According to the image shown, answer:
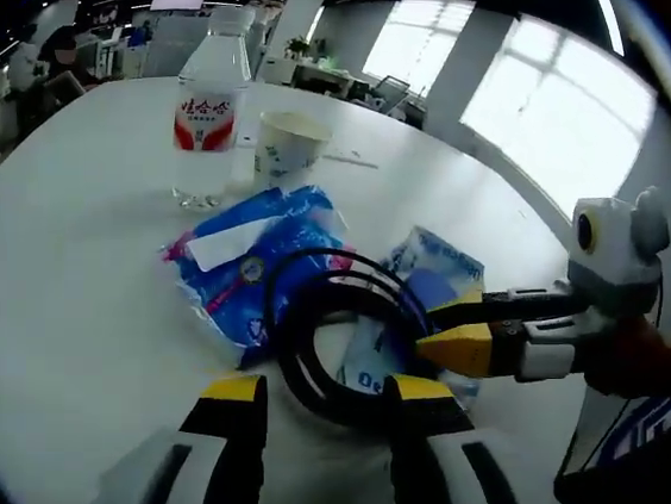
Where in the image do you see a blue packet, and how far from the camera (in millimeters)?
(261,254), 167 millimeters

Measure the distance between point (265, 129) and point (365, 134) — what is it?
14.03 inches

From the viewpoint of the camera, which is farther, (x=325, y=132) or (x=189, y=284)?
(x=325, y=132)

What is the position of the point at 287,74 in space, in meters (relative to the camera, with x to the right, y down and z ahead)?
(-0.589, -2.133, 2.440)

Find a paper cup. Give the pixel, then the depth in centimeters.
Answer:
[288,144], 21.3 centimeters

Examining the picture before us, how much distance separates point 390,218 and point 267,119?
184 mm

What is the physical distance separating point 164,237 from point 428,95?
302.1cm

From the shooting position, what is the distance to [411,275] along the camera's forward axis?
233 millimetres

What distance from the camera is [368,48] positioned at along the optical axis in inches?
116.57

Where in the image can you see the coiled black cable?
[326,337]

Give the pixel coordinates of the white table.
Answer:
[64, 267]

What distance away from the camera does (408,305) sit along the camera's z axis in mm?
191

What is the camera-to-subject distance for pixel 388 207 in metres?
0.32

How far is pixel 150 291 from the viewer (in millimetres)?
151

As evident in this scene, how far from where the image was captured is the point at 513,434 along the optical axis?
0.479ft

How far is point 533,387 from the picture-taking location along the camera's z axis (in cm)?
18.9

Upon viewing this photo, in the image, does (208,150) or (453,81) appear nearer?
(208,150)

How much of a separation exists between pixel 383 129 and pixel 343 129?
15.8 cm

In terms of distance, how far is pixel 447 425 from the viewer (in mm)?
64

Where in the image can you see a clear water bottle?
(211, 118)

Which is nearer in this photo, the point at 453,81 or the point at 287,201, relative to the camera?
the point at 287,201

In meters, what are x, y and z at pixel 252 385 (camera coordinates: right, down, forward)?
(-0.036, 0.058, 0.094)
